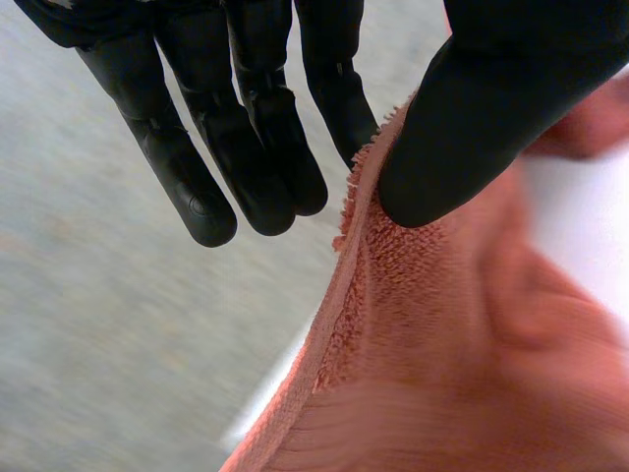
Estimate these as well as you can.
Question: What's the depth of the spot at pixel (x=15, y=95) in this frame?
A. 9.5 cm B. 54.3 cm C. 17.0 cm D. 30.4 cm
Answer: B.

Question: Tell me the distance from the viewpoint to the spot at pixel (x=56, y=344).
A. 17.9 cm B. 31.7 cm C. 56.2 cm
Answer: C.

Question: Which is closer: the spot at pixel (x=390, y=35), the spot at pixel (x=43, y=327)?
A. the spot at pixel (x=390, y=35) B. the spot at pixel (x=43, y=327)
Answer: B.

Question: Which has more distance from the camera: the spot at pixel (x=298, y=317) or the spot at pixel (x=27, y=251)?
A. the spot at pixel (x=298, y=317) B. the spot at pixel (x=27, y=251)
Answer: A.

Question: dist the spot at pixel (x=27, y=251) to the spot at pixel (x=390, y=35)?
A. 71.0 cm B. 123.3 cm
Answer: A.

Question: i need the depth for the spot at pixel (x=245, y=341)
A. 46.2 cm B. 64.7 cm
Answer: B.

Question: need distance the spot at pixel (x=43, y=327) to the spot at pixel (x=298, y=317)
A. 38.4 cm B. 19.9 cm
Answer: A.

